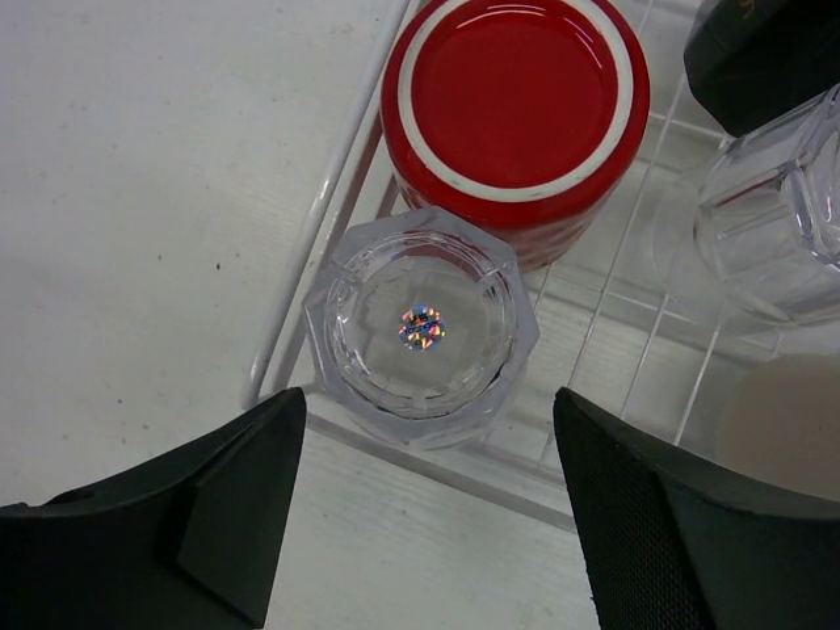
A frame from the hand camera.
[request] If a robot asked for the leftmost of the black mug located at column 763, row 40 and the red mug located at column 511, row 105 picked the black mug located at column 763, row 40, did it make a mistake?
[reply] yes
[request] To move the black mug located at column 763, row 40 off the picture by the shortest route, should it be slid right or left?
[reply] right
